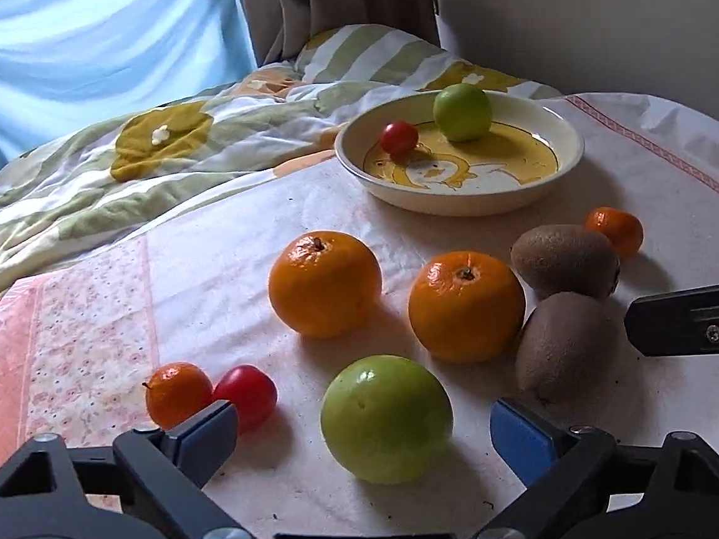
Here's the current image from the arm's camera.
[request] please estimate depth for the green apple
Answer in centimeters. A rough figure will do.
[reply] About 17 cm
[request] What width must the gripper clear to close on the green apple (centimeters)? A rough figure will do.
[reply] About 5 cm
